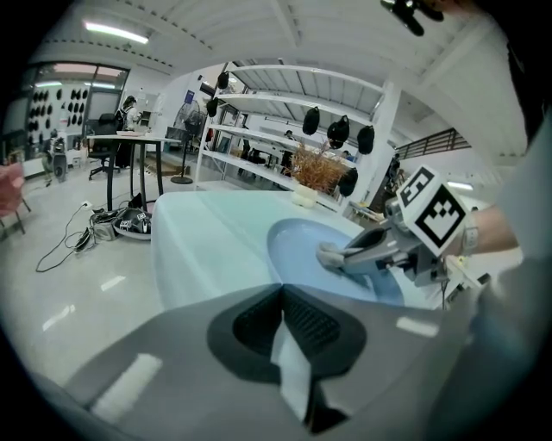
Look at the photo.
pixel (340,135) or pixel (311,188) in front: Pixel (311,188)
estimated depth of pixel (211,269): 5.6 inches
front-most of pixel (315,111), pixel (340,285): Pixel (340,285)
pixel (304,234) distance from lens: 10.8 inches
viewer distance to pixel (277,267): 6.7 inches
